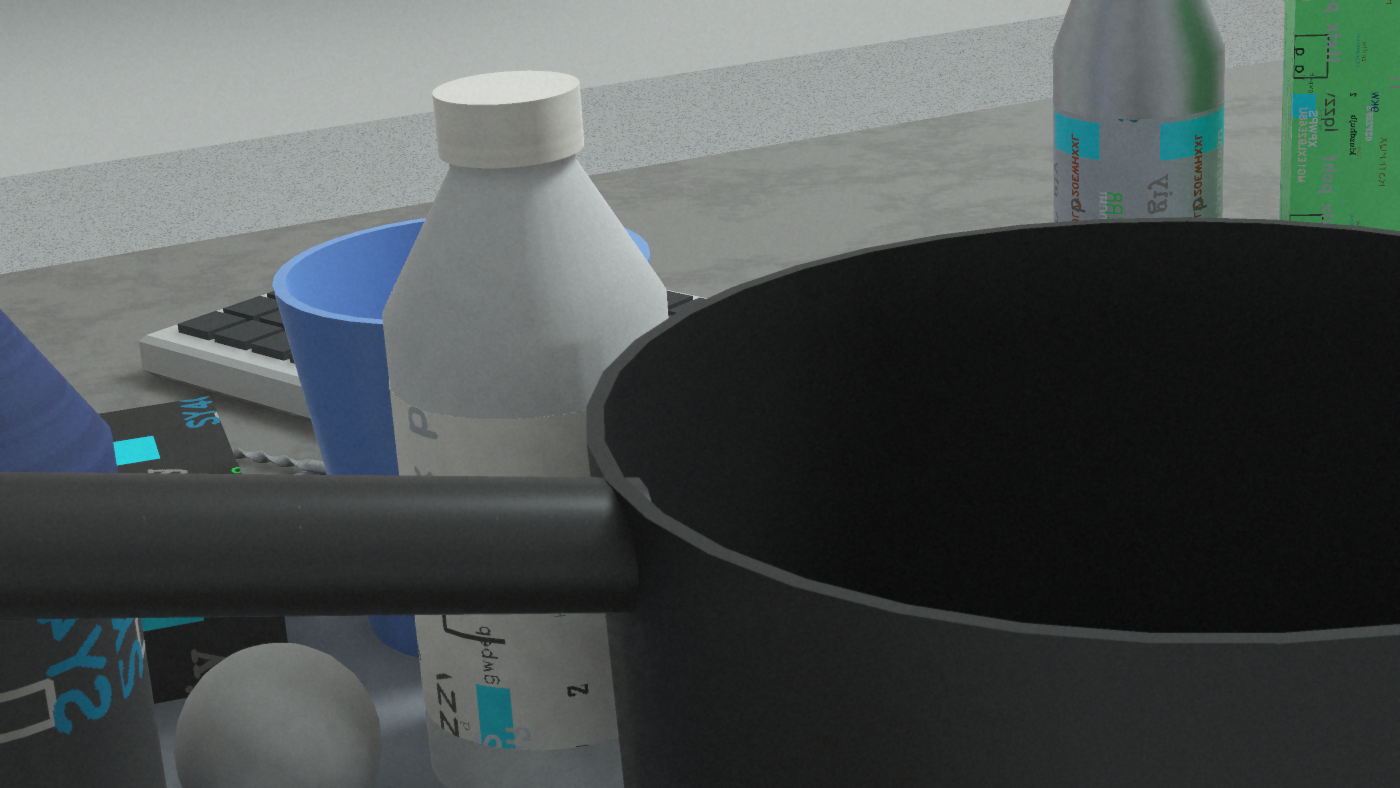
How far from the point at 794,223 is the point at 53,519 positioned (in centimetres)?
60.0

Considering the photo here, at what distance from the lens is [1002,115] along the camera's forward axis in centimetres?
106.8

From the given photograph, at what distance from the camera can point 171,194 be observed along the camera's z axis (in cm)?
474.5

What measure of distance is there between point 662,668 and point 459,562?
36mm

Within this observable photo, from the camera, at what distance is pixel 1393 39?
0.646 meters

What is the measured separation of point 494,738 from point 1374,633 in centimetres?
23.8

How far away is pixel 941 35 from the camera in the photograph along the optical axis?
5731mm

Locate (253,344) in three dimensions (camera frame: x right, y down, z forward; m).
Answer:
(-0.143, -0.016, 0.769)

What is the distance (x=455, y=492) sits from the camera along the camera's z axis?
0.369 meters

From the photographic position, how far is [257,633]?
0.573m

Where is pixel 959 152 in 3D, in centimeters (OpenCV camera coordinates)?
(11.0, -10.2, 101.2)

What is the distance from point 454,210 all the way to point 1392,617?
213mm

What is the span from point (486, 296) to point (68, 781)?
12.4 cm

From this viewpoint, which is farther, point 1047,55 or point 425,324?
point 1047,55

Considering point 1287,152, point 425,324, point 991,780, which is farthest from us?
point 1287,152

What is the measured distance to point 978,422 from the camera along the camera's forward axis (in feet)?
1.668

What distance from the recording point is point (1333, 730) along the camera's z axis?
1.044 ft

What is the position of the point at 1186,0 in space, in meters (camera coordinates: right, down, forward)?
(0.136, -0.110, 0.671)

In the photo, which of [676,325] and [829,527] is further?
[829,527]

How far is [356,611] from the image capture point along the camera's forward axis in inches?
14.40

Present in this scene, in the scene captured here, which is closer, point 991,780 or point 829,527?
point 991,780

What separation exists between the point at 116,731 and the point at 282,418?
325 millimetres

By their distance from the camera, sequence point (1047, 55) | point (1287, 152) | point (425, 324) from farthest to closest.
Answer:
point (1047, 55), point (1287, 152), point (425, 324)
